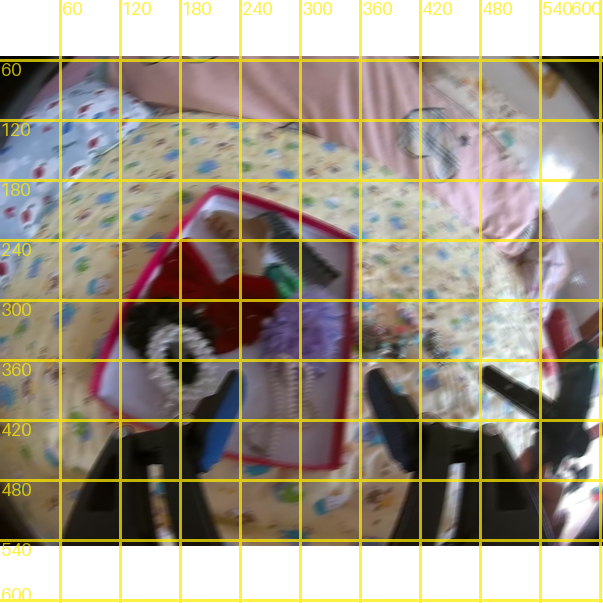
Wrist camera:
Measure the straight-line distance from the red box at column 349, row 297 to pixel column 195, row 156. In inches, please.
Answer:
About 13.5in
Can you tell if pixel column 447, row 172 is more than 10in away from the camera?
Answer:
Yes
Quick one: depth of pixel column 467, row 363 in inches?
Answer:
About 11.5in
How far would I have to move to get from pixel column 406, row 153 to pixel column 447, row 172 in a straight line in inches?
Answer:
About 5.3in
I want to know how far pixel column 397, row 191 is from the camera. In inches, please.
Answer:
About 16.9in
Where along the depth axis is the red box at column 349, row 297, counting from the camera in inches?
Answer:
About 10.5in
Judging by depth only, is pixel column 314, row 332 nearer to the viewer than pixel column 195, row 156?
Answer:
Yes
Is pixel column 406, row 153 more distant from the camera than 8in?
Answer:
Yes
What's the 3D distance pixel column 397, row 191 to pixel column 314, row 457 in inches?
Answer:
About 19.9in
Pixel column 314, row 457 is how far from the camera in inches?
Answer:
About 7.1in
